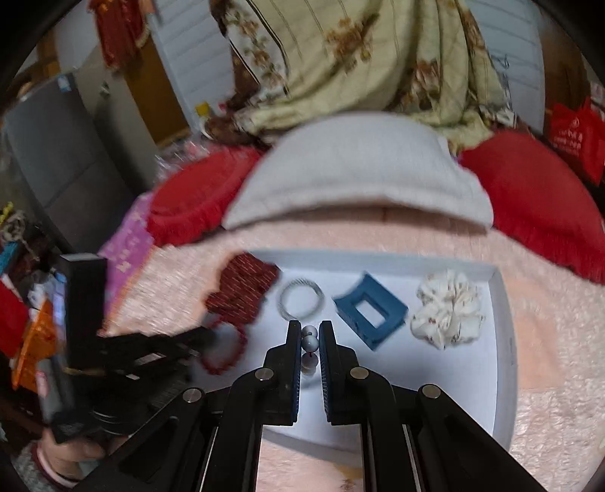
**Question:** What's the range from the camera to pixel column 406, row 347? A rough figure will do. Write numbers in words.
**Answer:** two hundred seven millimetres

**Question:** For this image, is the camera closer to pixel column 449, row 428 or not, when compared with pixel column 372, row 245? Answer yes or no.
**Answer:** yes

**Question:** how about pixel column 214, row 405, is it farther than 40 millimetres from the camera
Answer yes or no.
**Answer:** yes

